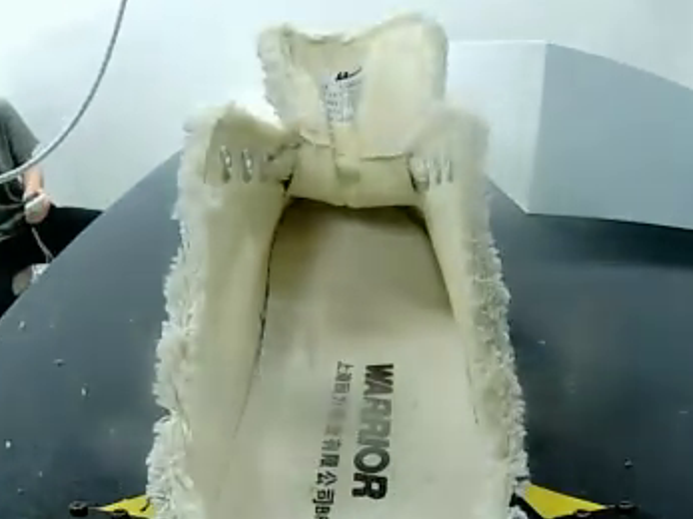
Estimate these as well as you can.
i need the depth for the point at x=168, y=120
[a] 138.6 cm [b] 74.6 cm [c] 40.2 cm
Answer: a
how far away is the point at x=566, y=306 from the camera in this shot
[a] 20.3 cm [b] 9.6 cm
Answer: a
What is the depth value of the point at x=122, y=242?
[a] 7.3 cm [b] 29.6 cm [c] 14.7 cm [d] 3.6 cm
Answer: b
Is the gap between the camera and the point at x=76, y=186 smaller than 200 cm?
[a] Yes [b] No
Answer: a
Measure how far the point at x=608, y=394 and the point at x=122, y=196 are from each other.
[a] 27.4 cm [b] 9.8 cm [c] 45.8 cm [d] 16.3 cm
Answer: c
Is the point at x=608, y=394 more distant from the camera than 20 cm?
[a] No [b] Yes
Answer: a
